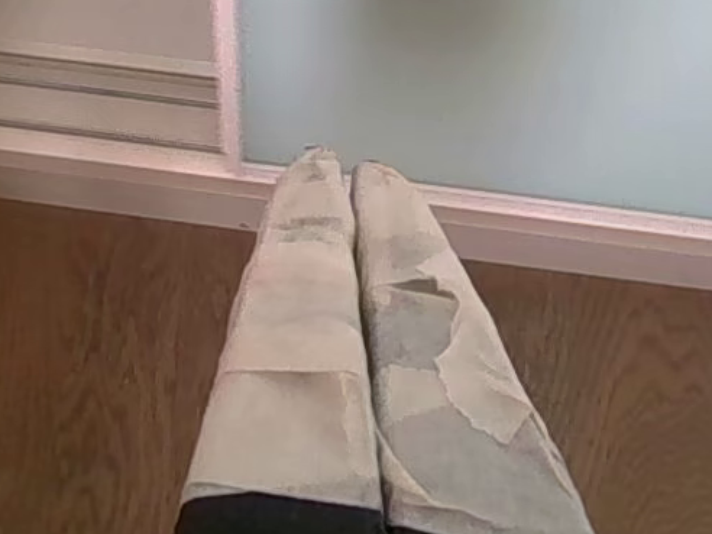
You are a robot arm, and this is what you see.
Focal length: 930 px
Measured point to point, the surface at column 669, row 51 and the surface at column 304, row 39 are 21.3 cm apart.
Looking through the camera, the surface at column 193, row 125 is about 72.8 cm away.
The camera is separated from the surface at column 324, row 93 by 61.8 cm.
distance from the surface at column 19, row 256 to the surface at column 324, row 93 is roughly 30.4 cm
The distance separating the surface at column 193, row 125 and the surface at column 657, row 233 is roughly 37.0 cm.
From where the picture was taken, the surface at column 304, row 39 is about 56.8 cm away.
